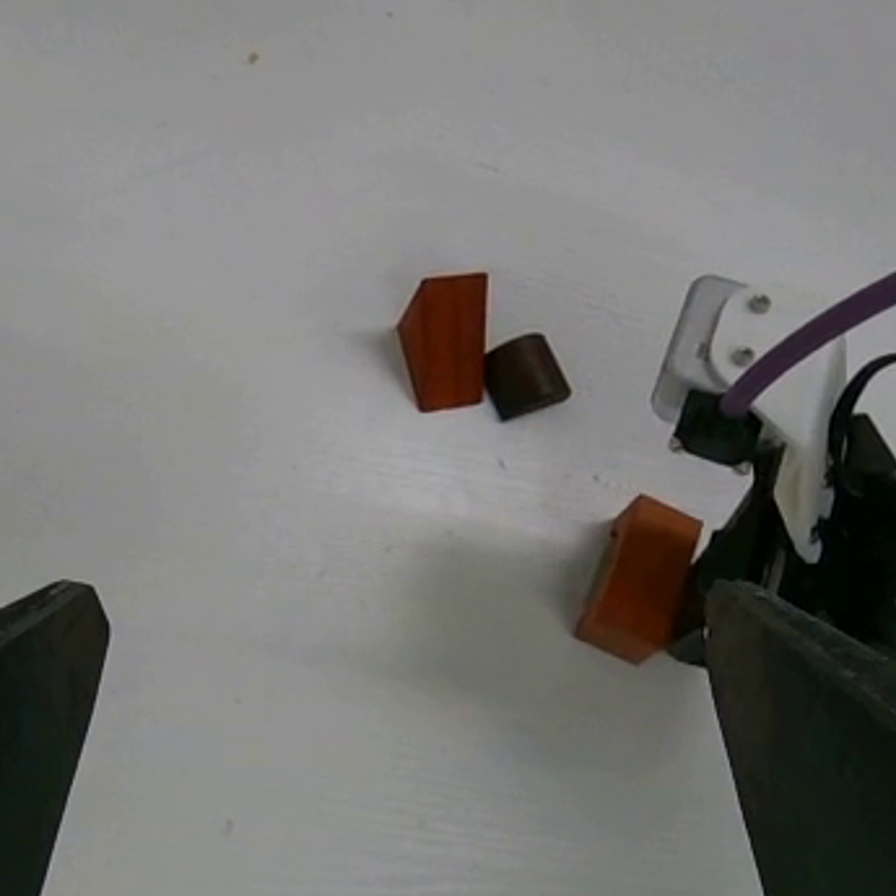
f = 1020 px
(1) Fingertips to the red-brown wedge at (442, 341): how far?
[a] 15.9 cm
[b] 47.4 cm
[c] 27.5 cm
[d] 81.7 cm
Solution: [c] 27.5 cm
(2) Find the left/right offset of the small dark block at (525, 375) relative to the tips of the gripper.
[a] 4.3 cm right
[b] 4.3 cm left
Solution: [a] 4.3 cm right
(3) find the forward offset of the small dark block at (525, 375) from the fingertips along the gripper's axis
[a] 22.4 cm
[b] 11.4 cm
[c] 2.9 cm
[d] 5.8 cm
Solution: [a] 22.4 cm
